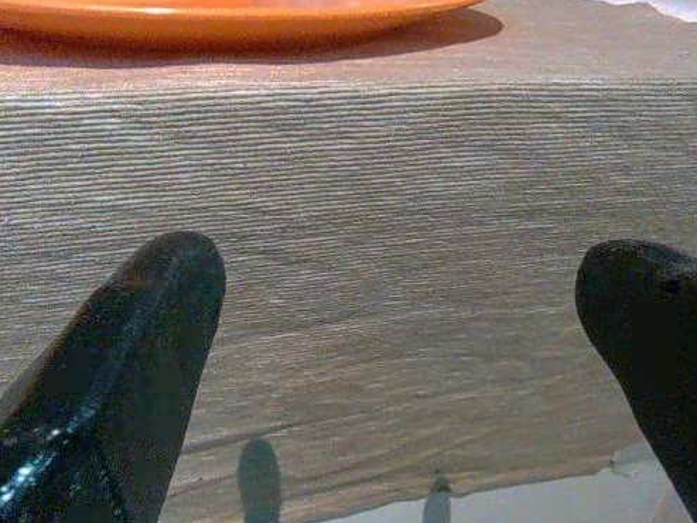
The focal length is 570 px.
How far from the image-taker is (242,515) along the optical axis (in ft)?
0.844

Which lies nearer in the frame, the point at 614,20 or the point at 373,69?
the point at 373,69

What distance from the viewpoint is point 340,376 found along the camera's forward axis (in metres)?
0.214

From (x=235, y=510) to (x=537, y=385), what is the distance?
0.141 meters

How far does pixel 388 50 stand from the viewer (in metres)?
0.183

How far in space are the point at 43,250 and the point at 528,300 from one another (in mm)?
158

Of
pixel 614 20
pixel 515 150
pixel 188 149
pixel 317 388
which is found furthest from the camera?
pixel 614 20

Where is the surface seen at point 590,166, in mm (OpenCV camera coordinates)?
(77, -30, 179)

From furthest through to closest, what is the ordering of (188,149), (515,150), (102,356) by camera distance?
(515,150)
(188,149)
(102,356)

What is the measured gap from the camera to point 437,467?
269 millimetres

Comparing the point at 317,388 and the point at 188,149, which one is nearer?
the point at 188,149

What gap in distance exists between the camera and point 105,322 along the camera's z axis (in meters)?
0.071

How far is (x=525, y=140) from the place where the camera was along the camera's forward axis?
0.553 feet

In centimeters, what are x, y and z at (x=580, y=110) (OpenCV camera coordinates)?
(7.0, -4.5, 16.8)

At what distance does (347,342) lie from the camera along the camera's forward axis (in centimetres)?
20.3

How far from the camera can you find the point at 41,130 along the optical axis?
0.446ft

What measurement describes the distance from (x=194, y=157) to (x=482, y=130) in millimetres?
81

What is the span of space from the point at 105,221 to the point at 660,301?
0.428 ft

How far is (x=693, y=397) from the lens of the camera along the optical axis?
0.249ft

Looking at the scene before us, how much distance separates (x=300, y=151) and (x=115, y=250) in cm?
5.7

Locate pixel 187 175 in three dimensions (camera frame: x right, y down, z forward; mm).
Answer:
(-42, -22, 150)

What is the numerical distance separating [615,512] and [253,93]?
323mm
